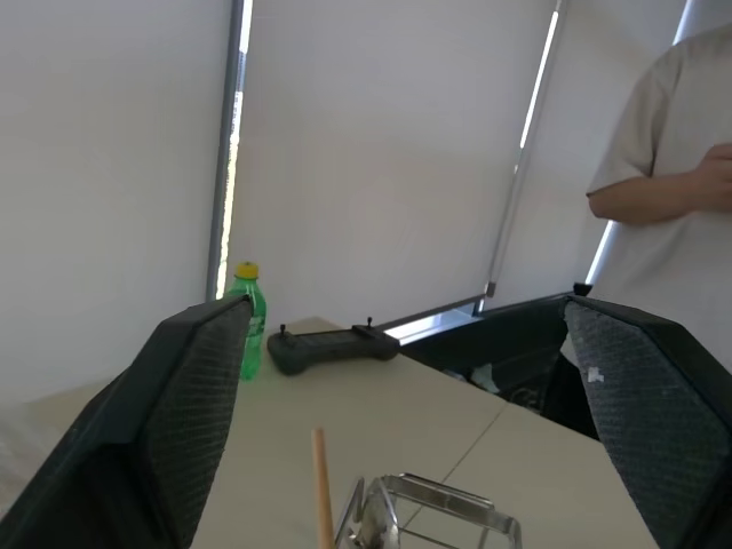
<question>how far away is the light short-sleeved shirt located at (694, 114) from pixel (710, 524)
Answer in centimetres. Leave out the unit.</question>
<answer>100.5</answer>
<question>Is pixel (634, 408) nearer to the camera than the light short-sleeved shirt located at (694, 114), or the other way round?</question>
<answer>pixel (634, 408)</answer>
<question>Is pixel (710, 524) further away from the camera than pixel (90, 165)?</question>
<answer>No.</answer>
<question>How much extra depth does pixel (237, 241) have over pixel (263, 355), in centimetres? Leave out the unit.</question>
<answer>26.1</answer>
